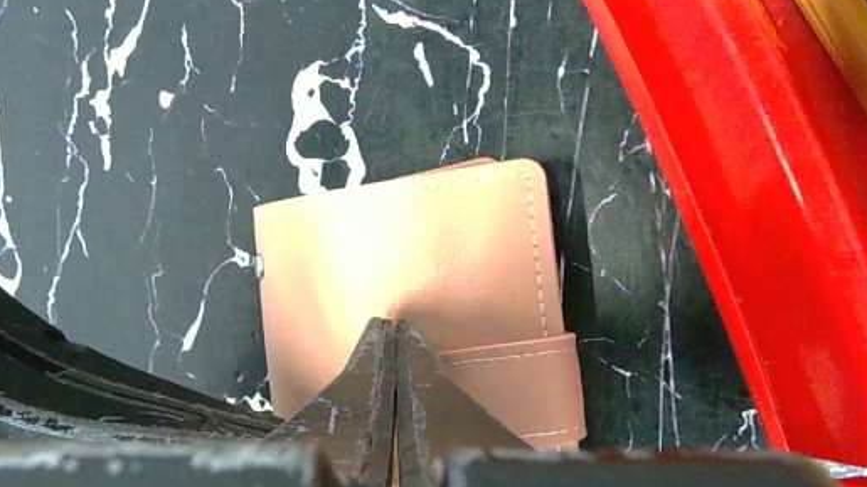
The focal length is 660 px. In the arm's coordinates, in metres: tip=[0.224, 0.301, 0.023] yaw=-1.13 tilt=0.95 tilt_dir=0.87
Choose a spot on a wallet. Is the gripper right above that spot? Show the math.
Wallet: pixel (445, 250)
Where the gripper would land: (435, 331)
Gap right in the image ≈ 0.009 m
Gap up in the image ≈ 0.021 m
Image right, in the arm's axes = (cos(yaw), sin(yaw)) = (cos(-1.13), sin(-1.13)) = (0.427, -0.904)
Image up, in the arm's axes = (-sin(yaw), cos(yaw)) = (0.904, 0.427)
Move = gap right * image right + gap up * image up = 0.009 * (0.427, -0.904) + 0.021 * (0.904, 0.427) = (0.023, 0.001) m
Target = tip + move = (0.224, 0.301) + (0.023, 0.001) = (0.247, 0.302) m
Distance to move = sqrt(0.023^2 + 0.001^2) = 0.023 m
Lined up (within 0.02 m)? 0.023 >= 0.02, so no
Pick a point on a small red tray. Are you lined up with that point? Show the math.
Small red tray: pixel (808, 224)
Where the gripper would land: (435, 331)
Gap right in the image ≈ 0.079 m
Gap up in the image ≈ 0.026 m
Image right, in the arm's axes = (cos(yaw), sin(yaw)) = (cos(-1.13), sin(-1.13)) = (0.427, -0.904)
Image up, in the arm's axes = (-sin(yaw), cos(yaw)) = (0.904, 0.427)
Move = gap right * image right + gap up * image up = 0.079 * (0.427, -0.904) + 0.026 * (0.904, 0.427) = (0.057, -0.060) m
Target = tip + move = (0.224, 0.301) + (0.057, -0.060) = (0.281, 0.241) m
Distance to move = sqrt(0.057^2 + (-0.060)^2) = 0.083 m
Lined up (within 0.02 m)? 0.083 >= 0.02, so no
